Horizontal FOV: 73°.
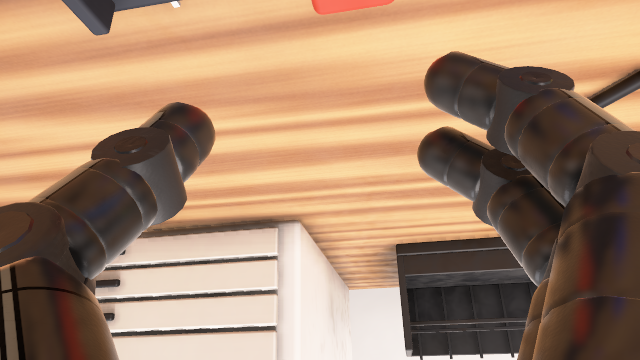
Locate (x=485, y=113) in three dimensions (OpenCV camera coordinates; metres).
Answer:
(0.040, -0.016, 0.103)

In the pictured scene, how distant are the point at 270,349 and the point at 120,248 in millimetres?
400

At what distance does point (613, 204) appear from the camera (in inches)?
2.43

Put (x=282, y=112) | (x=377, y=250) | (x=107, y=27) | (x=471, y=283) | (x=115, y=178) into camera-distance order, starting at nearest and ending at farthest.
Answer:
(x=115, y=178) < (x=107, y=27) < (x=282, y=112) < (x=377, y=250) < (x=471, y=283)

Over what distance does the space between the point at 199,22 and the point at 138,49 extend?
0.147 feet

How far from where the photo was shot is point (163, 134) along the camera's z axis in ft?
0.351

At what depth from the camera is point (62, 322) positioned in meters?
0.064

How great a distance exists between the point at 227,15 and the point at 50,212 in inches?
6.70

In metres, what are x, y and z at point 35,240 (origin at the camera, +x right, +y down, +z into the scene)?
(-0.050, 0.011, 0.076)

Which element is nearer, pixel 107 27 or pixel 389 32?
pixel 107 27

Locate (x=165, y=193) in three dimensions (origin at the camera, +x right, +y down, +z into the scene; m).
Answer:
(-0.038, 0.003, 0.105)

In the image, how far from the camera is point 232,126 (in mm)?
327

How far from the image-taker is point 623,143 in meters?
0.074

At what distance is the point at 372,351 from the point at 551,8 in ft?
3.983

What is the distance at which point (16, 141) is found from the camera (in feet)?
1.118

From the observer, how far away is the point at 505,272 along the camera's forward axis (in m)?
0.762

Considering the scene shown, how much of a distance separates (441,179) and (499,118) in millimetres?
29

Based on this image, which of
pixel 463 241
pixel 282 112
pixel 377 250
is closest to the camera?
pixel 282 112

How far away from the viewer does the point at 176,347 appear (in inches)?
18.81

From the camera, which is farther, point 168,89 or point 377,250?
point 377,250

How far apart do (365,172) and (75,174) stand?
0.328m

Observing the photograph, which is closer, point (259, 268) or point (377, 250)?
point (259, 268)

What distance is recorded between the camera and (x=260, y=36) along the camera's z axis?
0.240 m
